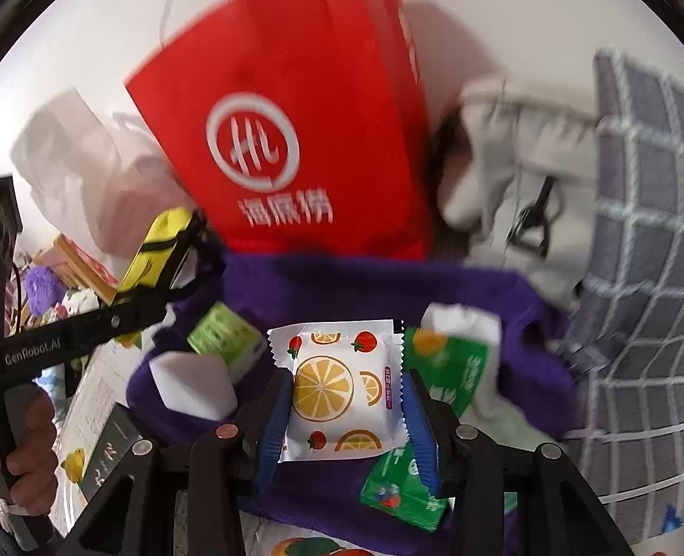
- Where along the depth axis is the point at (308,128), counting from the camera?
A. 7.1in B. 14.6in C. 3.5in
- A
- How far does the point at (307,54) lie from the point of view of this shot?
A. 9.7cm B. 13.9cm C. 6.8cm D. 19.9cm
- B
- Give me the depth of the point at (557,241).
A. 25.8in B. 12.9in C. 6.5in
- C
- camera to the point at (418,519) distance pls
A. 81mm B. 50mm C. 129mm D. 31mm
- C
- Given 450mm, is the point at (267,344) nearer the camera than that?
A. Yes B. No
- A
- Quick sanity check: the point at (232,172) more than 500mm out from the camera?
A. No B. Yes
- A
